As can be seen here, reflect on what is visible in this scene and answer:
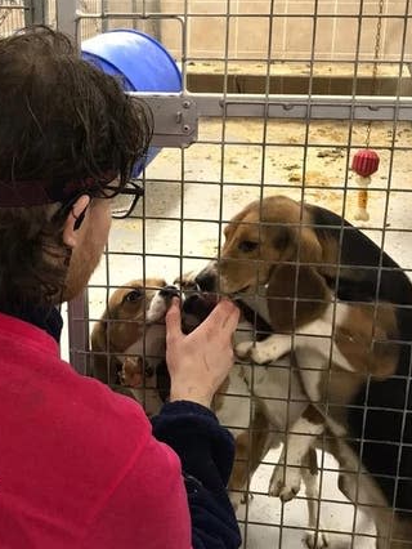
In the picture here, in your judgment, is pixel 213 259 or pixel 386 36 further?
pixel 386 36

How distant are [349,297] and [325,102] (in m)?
0.71

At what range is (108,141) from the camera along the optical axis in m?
1.13

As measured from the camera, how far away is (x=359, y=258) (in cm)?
219

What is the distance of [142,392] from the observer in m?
2.22

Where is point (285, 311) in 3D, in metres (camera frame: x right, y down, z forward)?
(0.19, 0.09, 2.21)

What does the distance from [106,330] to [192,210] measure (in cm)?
366

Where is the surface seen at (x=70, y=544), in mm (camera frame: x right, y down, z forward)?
(-149, 298, 964)

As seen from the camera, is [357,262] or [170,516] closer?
[170,516]

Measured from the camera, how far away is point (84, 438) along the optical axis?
99 cm

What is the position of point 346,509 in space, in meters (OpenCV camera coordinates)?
(0.44, 0.74, 2.84)

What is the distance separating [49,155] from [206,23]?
27.5ft

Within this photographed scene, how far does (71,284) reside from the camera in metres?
1.21

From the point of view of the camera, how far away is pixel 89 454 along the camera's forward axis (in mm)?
984

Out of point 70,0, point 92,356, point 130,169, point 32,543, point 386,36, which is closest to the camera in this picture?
point 32,543

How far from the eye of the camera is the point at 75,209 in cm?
112

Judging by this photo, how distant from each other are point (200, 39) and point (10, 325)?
8544 mm

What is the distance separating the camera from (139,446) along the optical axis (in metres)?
1.03

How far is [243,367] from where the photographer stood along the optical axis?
7.88 feet

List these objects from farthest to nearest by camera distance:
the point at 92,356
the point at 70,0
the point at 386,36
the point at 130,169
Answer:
the point at 386,36 → the point at 92,356 → the point at 70,0 → the point at 130,169

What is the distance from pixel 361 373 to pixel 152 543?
1.23 meters

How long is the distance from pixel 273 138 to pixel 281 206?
483 cm

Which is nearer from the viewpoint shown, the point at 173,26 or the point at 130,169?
the point at 130,169
